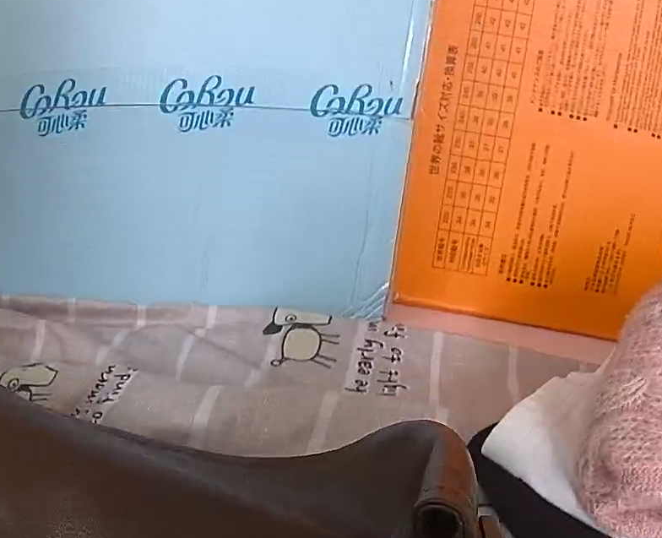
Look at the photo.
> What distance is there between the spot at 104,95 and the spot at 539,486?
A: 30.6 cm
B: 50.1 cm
A
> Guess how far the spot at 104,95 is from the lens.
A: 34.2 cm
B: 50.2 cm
A
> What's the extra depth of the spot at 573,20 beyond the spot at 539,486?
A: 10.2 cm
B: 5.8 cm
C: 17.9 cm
C
